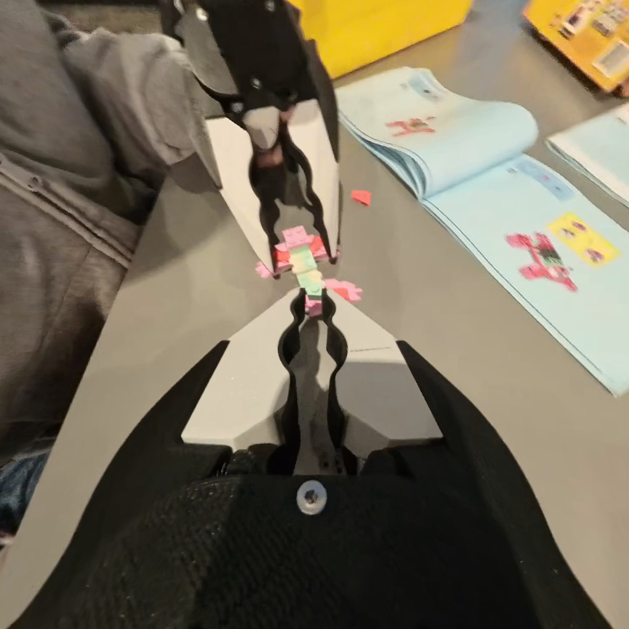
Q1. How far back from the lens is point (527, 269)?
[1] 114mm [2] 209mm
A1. 2

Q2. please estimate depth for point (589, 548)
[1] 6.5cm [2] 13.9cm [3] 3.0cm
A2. 2

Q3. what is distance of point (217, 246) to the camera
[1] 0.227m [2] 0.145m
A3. 1

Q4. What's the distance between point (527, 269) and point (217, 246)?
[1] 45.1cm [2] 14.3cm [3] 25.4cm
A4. 3

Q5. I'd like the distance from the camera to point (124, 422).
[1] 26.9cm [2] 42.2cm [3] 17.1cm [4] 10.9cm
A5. 3

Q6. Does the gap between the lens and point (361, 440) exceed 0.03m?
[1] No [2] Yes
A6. 2

